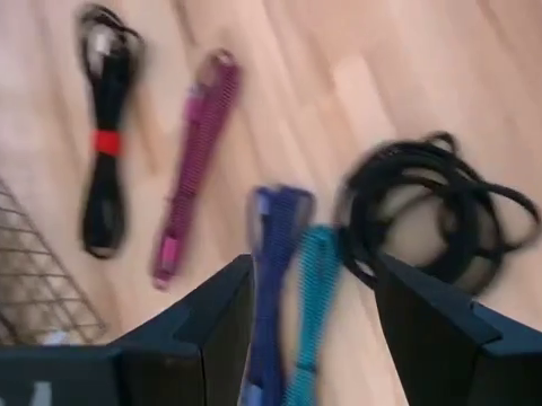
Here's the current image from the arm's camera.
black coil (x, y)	(x=438, y=220)
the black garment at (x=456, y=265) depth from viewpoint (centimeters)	can't see any black garment
